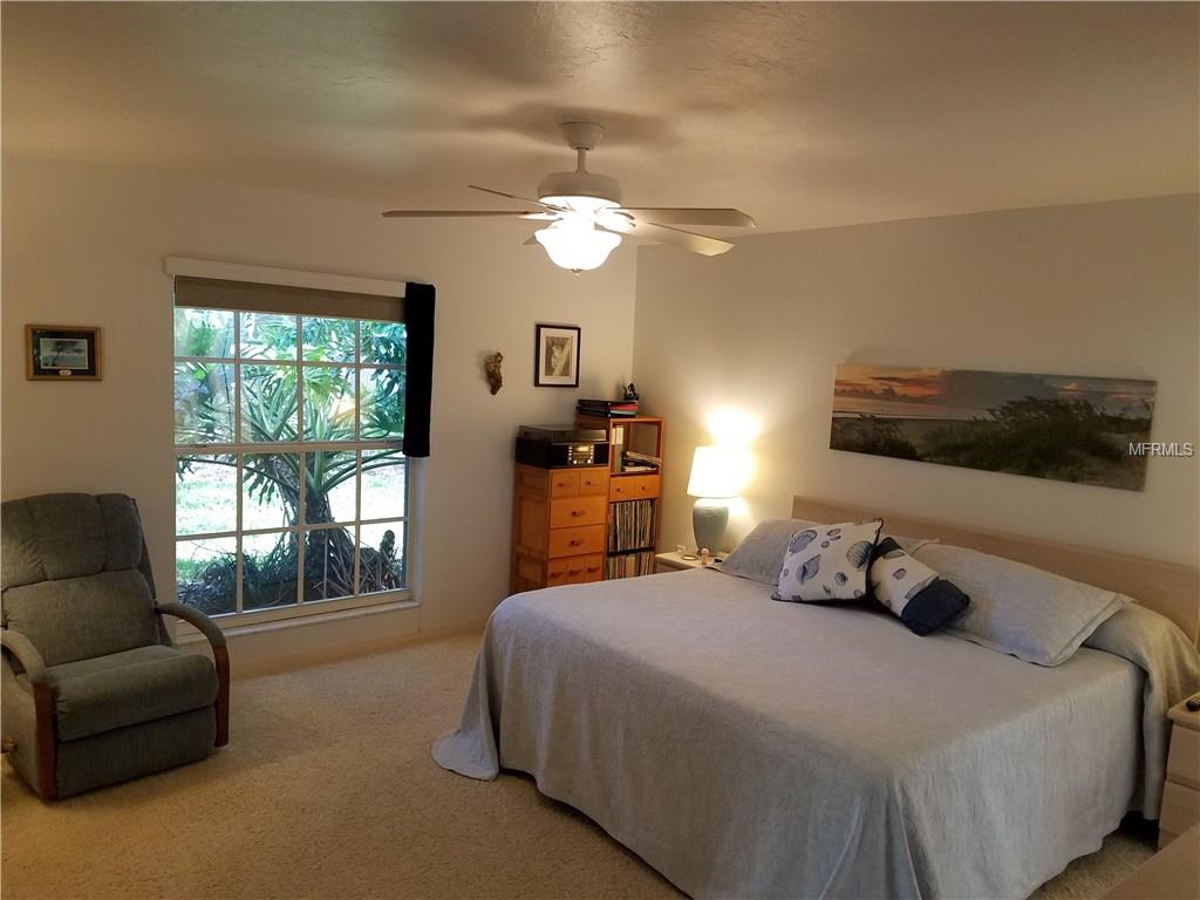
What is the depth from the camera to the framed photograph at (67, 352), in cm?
389.1
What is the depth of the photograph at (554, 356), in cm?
563.8
